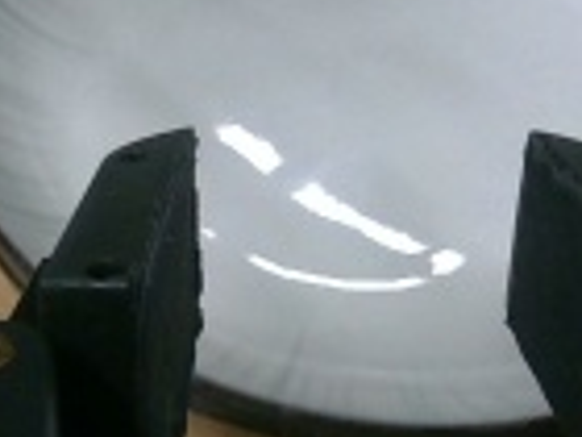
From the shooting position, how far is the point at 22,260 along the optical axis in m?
0.143

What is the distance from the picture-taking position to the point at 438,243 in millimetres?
182

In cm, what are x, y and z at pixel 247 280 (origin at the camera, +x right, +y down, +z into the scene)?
(-0.9, 1.2, 17.6)

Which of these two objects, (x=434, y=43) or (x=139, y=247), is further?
(x=434, y=43)

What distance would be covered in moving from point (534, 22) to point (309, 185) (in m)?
0.072

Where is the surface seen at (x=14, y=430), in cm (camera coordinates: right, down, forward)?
(-1.9, 1.4, 6.2)

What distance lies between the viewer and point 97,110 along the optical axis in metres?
0.194

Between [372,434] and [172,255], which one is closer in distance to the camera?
[172,255]

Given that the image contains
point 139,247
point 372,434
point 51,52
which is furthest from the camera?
point 51,52

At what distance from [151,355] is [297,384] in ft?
0.219

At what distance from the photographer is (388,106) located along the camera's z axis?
202 mm

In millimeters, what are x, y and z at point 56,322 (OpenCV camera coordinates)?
(-19, 8, 74)

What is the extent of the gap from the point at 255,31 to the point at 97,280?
0.485 ft

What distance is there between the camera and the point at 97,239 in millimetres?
80

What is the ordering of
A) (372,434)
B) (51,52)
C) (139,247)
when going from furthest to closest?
(51,52), (372,434), (139,247)

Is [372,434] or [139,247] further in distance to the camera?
[372,434]

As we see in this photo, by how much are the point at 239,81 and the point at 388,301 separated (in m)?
0.064

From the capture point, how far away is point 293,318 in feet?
0.554

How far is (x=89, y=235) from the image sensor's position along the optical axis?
81mm

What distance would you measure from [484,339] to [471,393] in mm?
22

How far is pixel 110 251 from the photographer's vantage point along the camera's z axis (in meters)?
0.078

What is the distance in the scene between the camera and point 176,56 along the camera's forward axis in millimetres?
206
